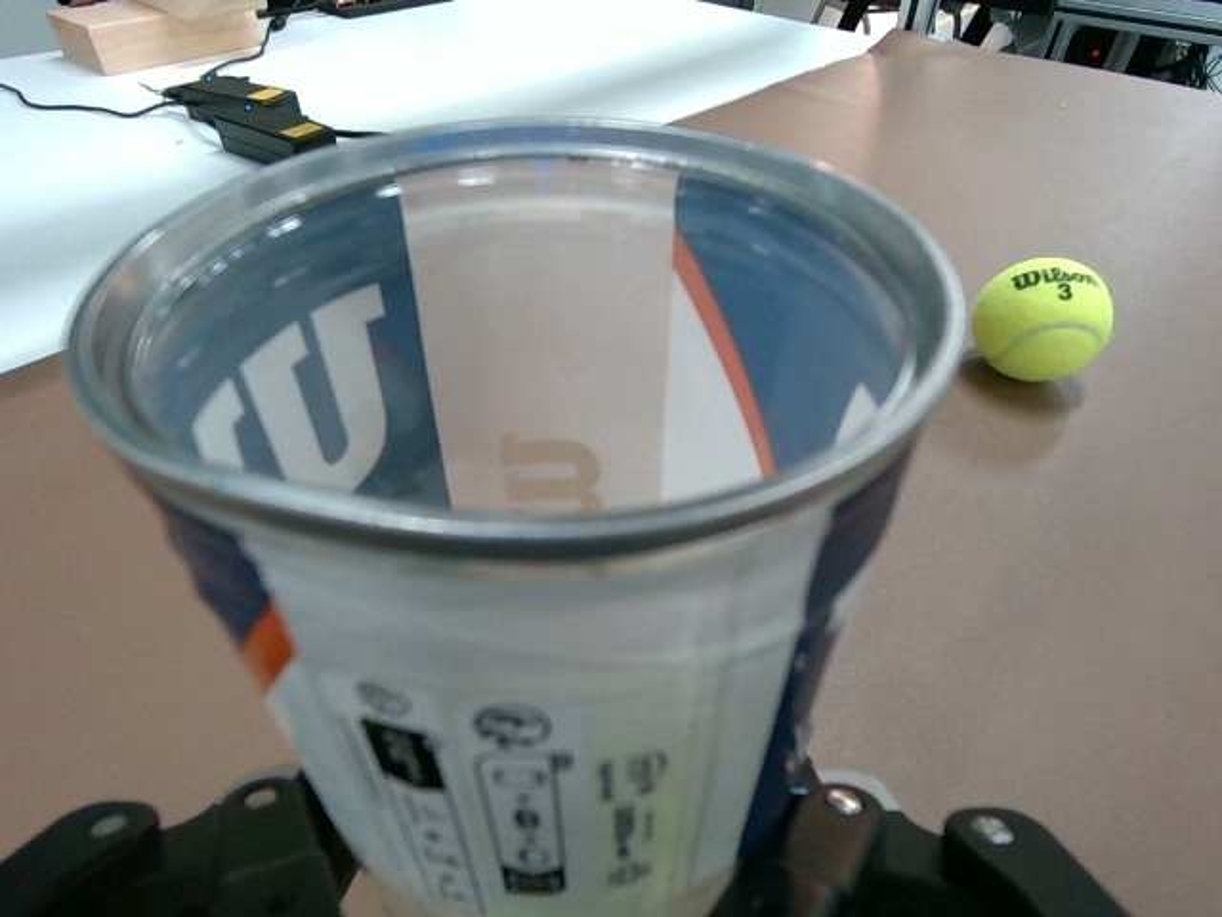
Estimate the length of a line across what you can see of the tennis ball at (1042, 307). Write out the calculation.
True span ≈ 6.5 cm
Edges: (1042, 258), (1042, 379)
Span in the image = 379 - 258 = 121 px
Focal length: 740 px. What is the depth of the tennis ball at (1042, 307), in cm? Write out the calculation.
Depth = focal length · true span / span in the image = 740 · 6.5 / 121 = 39.8 cm
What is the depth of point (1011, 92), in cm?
84.3
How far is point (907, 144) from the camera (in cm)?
70.1
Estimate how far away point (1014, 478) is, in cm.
35.5
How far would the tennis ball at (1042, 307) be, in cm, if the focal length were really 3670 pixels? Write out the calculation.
Depth = focal length · true span / span in the image = 3670 · 6.5 / 121 = 197.1 cm
